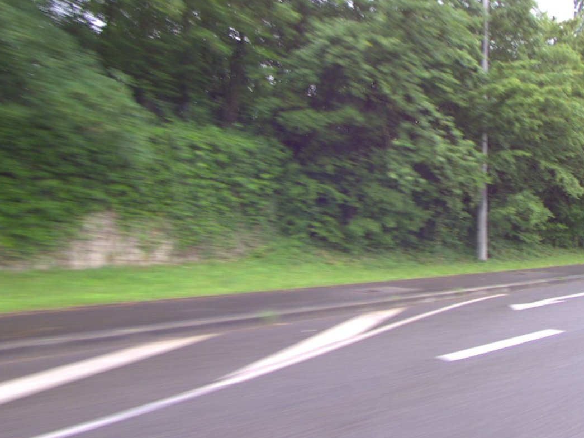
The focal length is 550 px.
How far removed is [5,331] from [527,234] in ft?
77.1

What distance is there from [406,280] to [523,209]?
1490 cm

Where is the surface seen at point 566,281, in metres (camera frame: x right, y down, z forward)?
(7.96, 1.74, 15.77)

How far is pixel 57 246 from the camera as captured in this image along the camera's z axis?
1413 cm

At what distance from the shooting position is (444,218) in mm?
21563

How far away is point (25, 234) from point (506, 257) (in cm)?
1826

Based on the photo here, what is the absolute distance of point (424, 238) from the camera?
21399 millimetres

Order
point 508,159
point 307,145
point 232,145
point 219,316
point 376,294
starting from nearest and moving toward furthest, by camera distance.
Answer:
point 219,316 → point 376,294 → point 232,145 → point 307,145 → point 508,159

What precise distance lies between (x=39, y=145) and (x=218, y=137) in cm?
518

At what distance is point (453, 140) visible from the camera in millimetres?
20748

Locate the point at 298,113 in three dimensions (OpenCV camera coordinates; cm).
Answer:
(20, -319, 1757)

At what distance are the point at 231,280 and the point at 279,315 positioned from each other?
13.7 ft

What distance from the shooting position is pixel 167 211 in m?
16.1

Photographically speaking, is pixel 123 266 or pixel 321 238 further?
pixel 321 238

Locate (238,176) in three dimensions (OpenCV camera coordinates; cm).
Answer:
(-163, -124, 1716)

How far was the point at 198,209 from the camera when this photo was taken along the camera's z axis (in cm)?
1655

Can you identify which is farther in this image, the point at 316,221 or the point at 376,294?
the point at 316,221

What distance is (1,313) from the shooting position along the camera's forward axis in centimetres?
881

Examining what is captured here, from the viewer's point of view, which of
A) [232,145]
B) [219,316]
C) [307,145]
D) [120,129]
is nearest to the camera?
[219,316]

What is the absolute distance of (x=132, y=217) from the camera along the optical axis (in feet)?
50.4

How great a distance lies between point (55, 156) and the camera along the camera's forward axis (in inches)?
543

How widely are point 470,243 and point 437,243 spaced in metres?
3.37
